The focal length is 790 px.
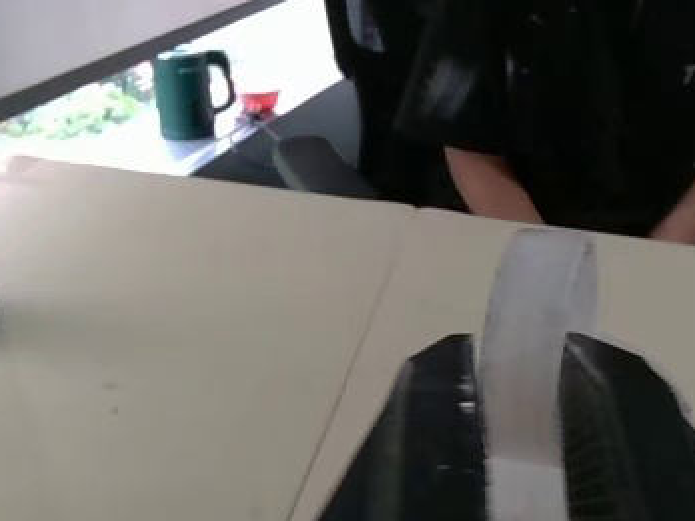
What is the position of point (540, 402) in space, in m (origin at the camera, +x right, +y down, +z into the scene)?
(0.024, 0.018, 0.095)

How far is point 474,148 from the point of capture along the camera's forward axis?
2.980ft

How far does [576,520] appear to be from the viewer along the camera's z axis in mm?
75

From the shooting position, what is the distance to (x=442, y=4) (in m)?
0.902

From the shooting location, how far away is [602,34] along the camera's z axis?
0.851 metres

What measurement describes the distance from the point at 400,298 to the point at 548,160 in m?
0.419

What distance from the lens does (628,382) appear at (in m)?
0.082

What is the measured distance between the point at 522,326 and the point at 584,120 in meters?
0.838

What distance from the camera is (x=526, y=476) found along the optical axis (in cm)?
9.6

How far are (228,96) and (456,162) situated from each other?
801 millimetres

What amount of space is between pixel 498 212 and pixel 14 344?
0.551 meters

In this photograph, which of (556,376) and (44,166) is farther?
(44,166)

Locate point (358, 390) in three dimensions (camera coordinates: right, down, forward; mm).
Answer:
(7, 78, 470)

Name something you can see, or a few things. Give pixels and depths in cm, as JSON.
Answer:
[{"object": "plunger", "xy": [536, 340], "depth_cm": 9.5}]

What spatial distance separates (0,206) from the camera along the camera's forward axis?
0.660 m

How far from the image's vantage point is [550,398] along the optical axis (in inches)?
3.71

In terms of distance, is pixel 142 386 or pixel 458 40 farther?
pixel 458 40

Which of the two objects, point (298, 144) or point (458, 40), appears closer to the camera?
point (458, 40)
